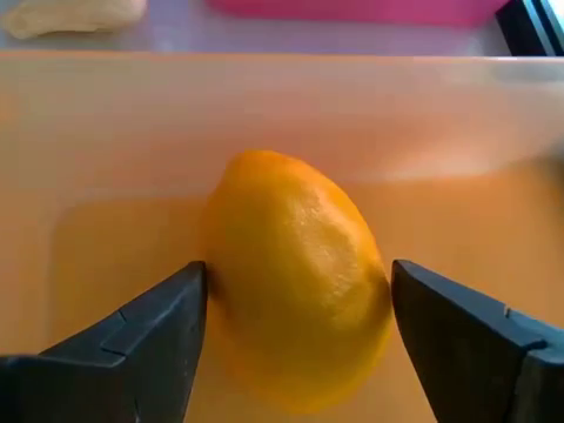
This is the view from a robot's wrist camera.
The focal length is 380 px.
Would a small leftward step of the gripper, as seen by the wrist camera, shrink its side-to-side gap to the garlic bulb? yes
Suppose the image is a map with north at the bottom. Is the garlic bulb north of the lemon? no
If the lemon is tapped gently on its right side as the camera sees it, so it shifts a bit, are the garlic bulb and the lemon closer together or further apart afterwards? closer together
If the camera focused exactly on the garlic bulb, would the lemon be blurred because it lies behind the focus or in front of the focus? in front of the focus
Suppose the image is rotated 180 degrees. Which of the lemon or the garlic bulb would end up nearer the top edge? the lemon
